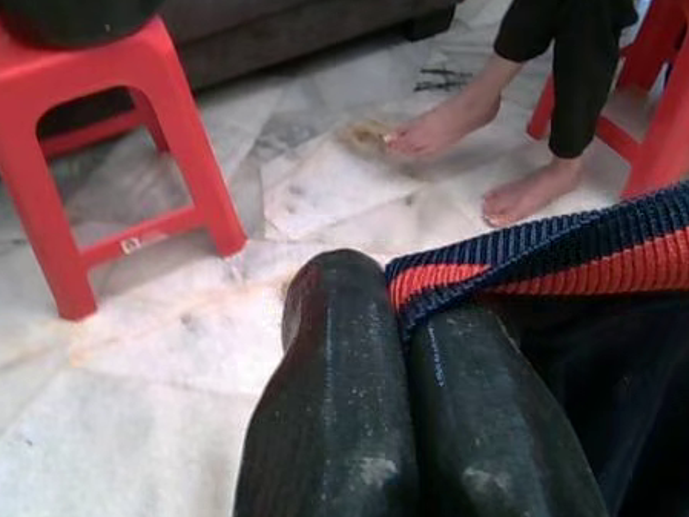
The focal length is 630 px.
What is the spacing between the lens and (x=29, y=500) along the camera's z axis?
823 millimetres

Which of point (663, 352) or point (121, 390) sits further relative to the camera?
point (121, 390)

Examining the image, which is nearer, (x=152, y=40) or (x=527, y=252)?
(x=527, y=252)

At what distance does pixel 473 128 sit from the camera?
114.9 centimetres

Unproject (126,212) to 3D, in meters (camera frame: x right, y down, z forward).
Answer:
(-0.413, -0.088, 1.169)

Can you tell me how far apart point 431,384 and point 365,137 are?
4.211 ft

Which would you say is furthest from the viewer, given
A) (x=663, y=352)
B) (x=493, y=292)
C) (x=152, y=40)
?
(x=152, y=40)

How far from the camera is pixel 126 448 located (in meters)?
0.869

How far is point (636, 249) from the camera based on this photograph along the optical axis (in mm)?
74

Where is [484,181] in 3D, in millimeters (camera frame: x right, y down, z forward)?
(279, -154, 1235)

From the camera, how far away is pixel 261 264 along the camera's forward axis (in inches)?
42.76

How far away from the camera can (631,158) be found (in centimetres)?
114.2

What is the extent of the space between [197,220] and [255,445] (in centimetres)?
99.0

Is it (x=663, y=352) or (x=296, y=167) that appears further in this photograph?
(x=296, y=167)

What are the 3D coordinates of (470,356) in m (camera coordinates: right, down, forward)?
(0.013, 0.010, 0.064)

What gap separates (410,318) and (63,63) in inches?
33.57

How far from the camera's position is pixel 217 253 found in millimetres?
1100

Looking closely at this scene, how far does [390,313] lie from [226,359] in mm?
922

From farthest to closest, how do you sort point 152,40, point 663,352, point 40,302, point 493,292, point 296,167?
point 296,167 > point 40,302 > point 152,40 > point 663,352 > point 493,292

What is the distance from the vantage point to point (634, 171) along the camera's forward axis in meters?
1.138

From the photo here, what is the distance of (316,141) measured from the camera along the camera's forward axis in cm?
130.8

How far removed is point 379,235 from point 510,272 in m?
1.065

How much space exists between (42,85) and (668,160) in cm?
100.1
